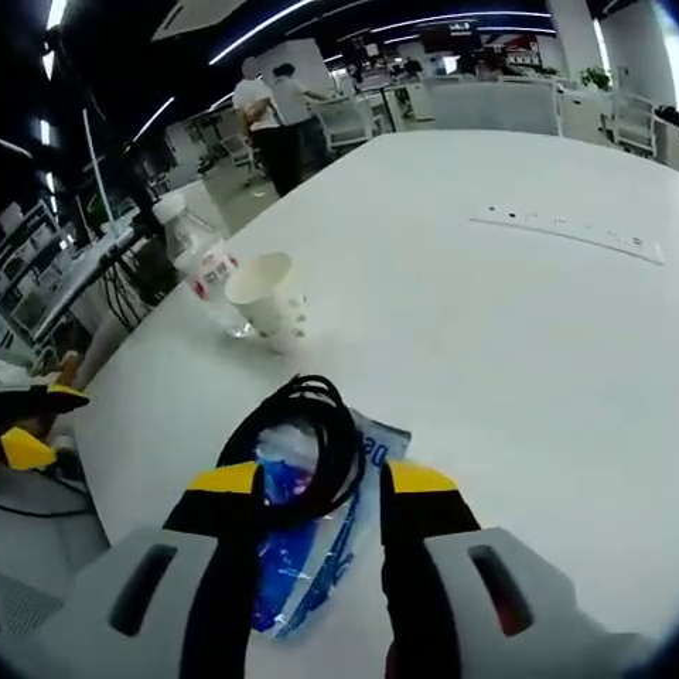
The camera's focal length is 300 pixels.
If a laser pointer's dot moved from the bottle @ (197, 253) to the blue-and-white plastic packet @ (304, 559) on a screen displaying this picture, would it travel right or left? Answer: right
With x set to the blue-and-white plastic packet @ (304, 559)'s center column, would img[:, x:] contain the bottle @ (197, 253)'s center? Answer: no
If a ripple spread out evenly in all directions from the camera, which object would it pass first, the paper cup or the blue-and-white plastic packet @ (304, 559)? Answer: the blue-and-white plastic packet
